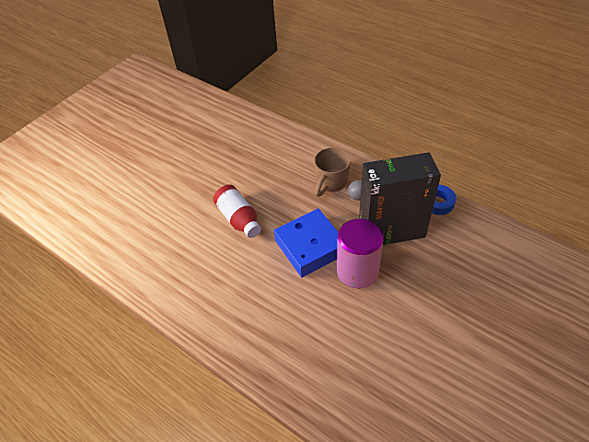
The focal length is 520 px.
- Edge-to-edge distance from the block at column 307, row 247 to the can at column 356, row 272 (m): 0.005
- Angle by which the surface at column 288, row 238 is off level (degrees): 1
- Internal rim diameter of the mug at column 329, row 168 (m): 0.068
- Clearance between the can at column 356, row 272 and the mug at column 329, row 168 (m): 0.134
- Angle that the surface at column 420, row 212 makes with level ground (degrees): 90
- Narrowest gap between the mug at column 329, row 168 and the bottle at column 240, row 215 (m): 0.121
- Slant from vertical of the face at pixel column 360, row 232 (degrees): 90
